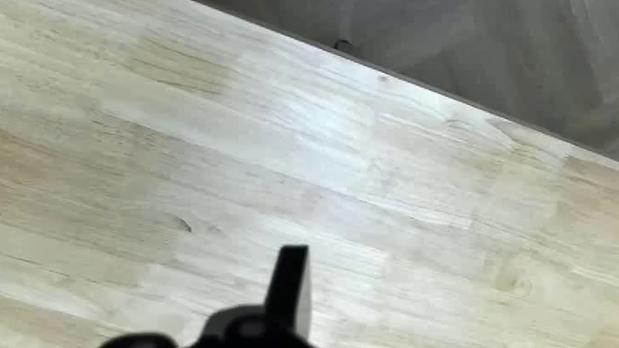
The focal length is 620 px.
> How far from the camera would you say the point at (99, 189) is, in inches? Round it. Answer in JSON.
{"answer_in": 27}
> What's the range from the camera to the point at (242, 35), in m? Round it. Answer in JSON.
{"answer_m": 0.62}
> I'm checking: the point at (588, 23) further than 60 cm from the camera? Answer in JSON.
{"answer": true}
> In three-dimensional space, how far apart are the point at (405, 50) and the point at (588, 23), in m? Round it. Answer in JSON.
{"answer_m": 0.38}
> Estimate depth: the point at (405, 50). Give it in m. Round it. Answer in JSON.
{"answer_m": 1.30}
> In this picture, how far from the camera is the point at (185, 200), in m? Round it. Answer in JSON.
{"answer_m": 0.69}
